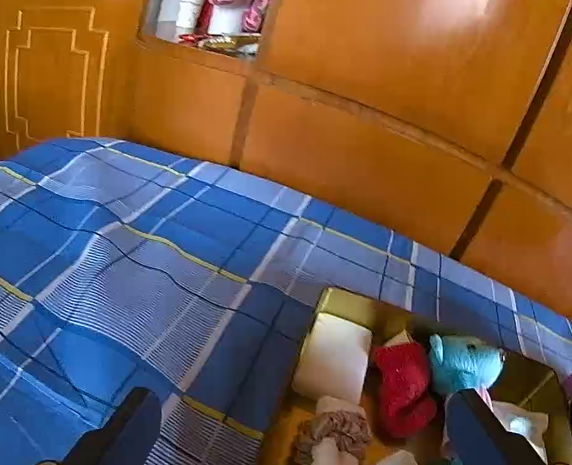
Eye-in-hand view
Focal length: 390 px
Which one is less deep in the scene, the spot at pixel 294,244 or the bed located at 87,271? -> Should be the bed located at 87,271.
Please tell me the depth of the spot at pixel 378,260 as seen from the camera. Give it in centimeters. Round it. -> That's 50 centimeters.
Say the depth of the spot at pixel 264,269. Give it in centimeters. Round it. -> Around 43 centimeters.
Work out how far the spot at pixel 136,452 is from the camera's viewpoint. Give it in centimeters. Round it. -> It's about 8 centimeters away.
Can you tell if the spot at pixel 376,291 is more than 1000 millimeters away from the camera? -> No
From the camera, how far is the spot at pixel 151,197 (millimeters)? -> Depth: 496 millimeters.
